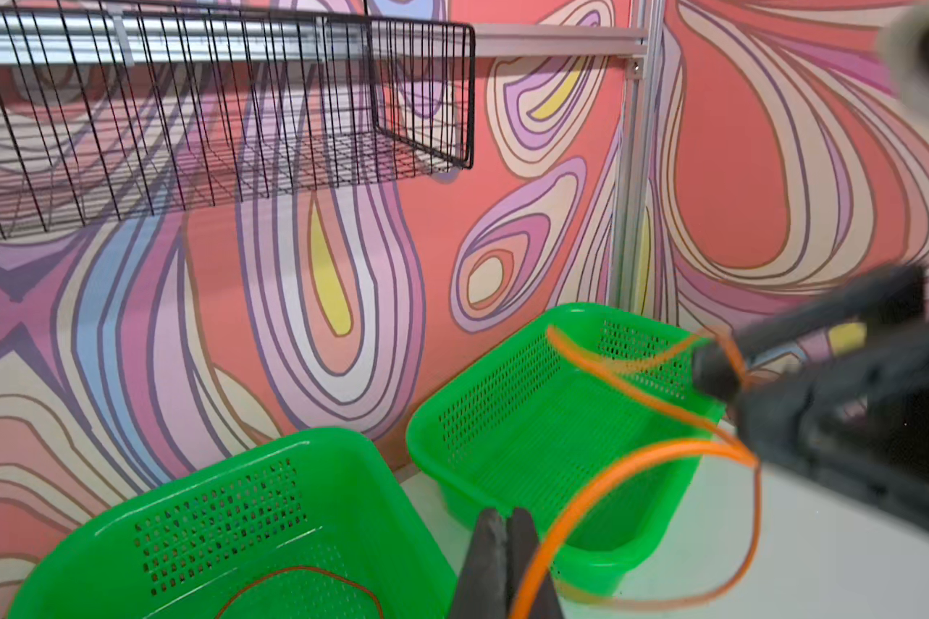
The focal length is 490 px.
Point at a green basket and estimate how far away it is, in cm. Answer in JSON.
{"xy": [116, 604], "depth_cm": 39.9}
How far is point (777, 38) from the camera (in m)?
0.556
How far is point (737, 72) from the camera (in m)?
0.598
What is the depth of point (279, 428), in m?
0.504
